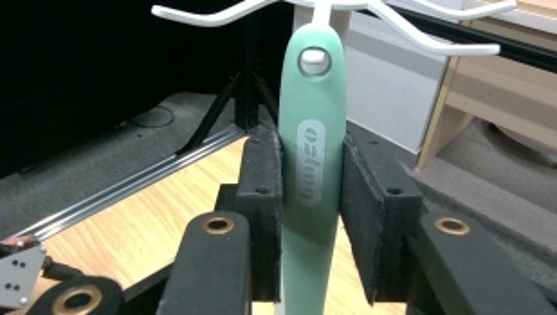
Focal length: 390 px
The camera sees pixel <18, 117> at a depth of 126 cm.
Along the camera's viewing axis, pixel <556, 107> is 122 cm out.
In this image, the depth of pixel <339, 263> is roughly 55 cm.
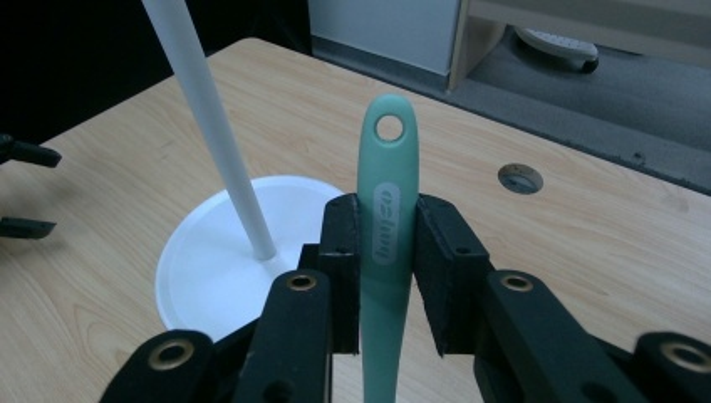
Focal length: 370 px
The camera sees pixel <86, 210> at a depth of 41 cm.
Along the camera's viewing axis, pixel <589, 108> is 146 cm out.
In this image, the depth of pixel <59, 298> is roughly 34 cm.
